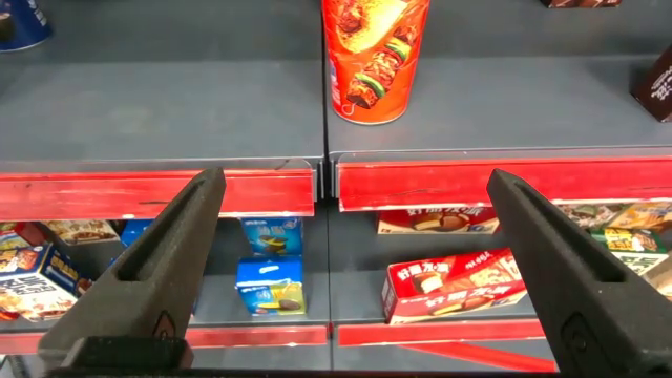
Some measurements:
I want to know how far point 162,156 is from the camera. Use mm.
285
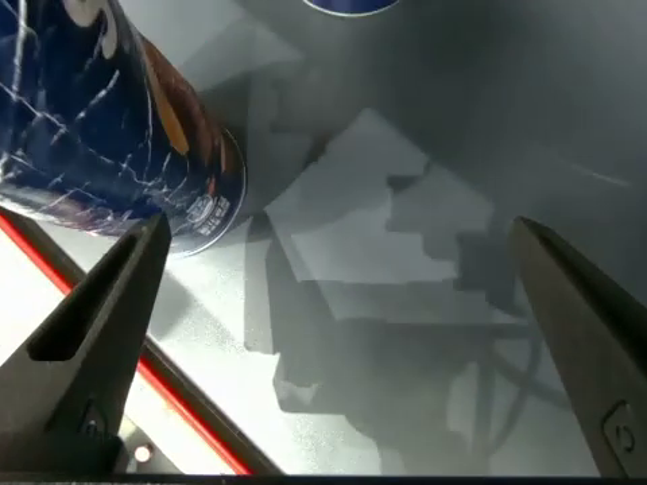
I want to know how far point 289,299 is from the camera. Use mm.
205
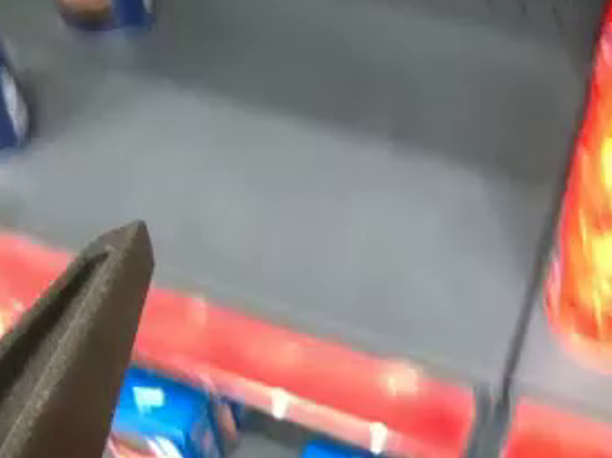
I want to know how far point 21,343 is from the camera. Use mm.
97
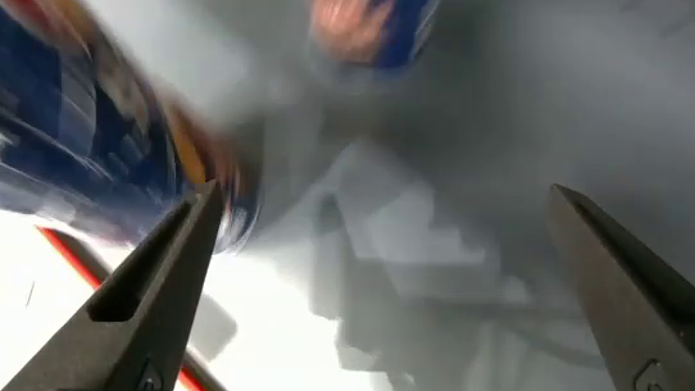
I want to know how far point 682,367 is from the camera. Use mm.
69
